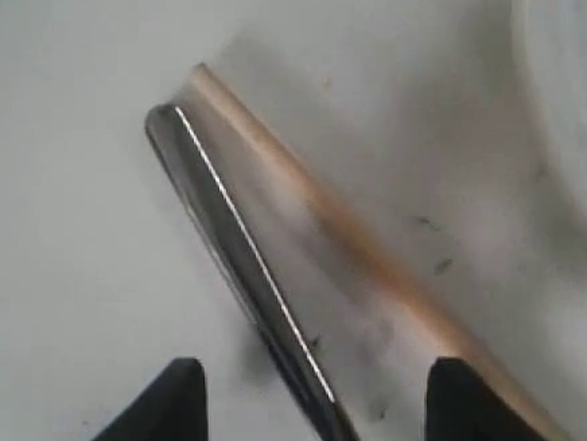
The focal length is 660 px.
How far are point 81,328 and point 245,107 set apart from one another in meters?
0.059

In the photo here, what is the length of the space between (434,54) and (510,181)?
3.4cm

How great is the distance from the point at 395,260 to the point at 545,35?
0.066 metres

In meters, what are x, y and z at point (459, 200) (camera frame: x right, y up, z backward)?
(0.038, 0.005, -0.149)

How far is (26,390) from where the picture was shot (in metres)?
0.134

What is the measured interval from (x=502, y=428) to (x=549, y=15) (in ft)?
0.359

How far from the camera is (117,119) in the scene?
0.478 feet

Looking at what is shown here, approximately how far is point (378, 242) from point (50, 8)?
0.291 ft

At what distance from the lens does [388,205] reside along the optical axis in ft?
0.482

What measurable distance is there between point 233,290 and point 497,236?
0.060 meters

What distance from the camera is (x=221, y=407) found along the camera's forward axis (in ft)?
0.447

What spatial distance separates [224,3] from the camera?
15.3cm

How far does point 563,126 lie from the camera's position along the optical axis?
0.154 meters

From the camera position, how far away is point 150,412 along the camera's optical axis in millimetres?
95

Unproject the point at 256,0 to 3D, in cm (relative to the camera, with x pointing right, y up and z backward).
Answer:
(-0.8, 5.0, -15.3)

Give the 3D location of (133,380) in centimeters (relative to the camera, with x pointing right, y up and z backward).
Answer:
(-3.2, -3.3, -13.6)

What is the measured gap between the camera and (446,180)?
14.9 cm

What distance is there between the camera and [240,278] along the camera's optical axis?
141 mm
